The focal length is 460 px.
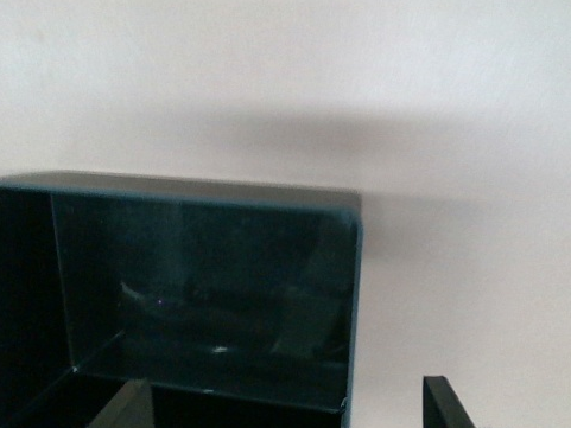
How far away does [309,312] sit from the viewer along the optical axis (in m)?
0.43

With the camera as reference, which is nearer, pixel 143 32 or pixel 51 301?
pixel 143 32

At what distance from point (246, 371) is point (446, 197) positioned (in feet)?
0.86

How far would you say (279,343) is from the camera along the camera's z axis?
0.45 meters

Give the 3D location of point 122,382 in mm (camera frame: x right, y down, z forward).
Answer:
(-176, 183, 508)

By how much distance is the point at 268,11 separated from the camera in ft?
1.24

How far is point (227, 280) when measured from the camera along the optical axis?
0.45 meters

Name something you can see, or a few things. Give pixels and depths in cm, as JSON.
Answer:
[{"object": "box", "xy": [172, 323], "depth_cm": 47.5}]

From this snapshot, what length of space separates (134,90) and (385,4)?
23.1 cm

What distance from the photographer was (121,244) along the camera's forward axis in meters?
0.47

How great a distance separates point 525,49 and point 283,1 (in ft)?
0.64

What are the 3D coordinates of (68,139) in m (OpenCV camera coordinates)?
(-0.207, -0.071, 0.453)

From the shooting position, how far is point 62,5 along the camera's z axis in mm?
421

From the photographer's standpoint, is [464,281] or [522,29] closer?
[522,29]

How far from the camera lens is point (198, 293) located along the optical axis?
0.46m

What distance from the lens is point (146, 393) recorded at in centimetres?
14.7

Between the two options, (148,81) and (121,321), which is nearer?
(148,81)
